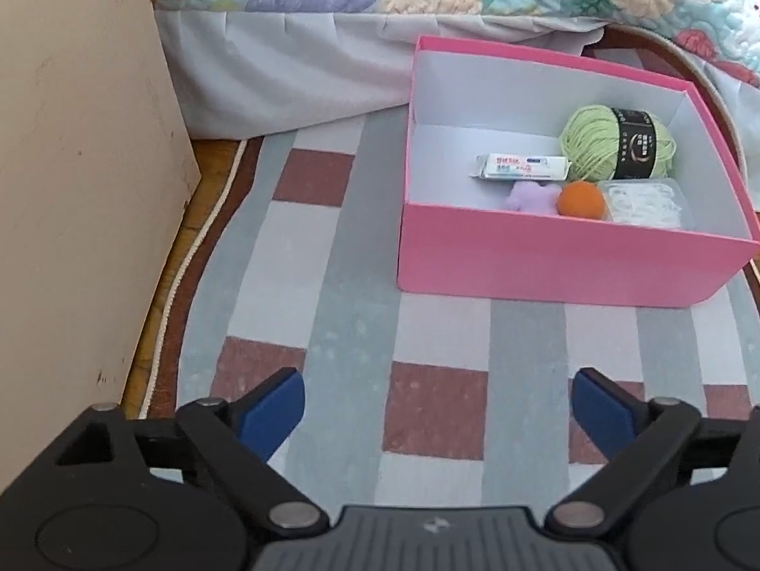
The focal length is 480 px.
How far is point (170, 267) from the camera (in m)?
0.370
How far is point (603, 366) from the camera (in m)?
0.369
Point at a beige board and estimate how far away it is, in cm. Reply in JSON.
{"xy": [56, 176], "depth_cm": 21.0}
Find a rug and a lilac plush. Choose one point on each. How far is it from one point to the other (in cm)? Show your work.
Rug: pixel (290, 275), depth ≈ 38.0 cm
Lilac plush: pixel (527, 196), depth ≈ 41.2 cm
Difference across the image ≈ 20.9 cm
Depth difference = 41.2 − 38.0 = 3.2 cm
Distance = √(difference across the image² + depth difference²) = √(20.9² + 3.2²) = 21.1 cm
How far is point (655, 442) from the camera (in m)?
0.077
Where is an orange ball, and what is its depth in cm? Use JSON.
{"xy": [582, 199], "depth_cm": 38.6}
